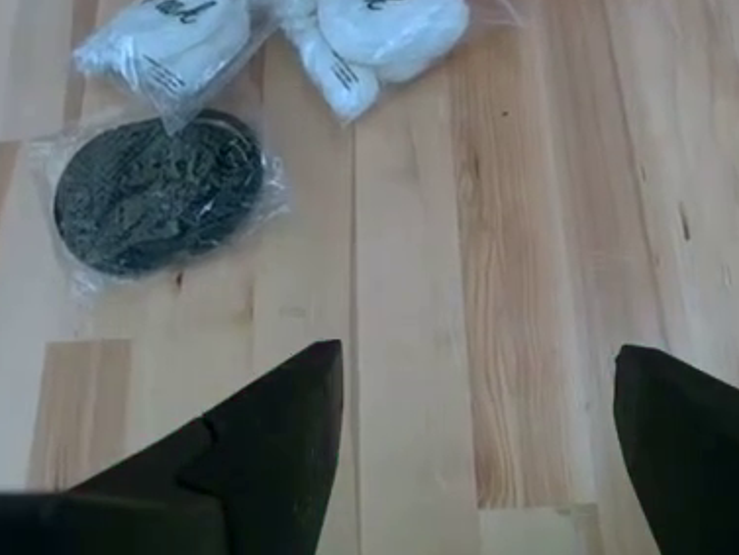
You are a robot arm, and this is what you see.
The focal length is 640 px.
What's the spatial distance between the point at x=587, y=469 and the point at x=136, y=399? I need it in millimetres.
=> about 180 millimetres
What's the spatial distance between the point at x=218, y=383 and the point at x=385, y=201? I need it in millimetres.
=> about 103 millimetres
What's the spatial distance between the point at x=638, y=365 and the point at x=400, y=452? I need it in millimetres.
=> about 163 millimetres
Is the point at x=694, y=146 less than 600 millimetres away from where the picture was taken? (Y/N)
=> Y
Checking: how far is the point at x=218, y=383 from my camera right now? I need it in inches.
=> about 10.4 inches
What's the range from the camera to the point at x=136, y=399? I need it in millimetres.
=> about 268 millimetres
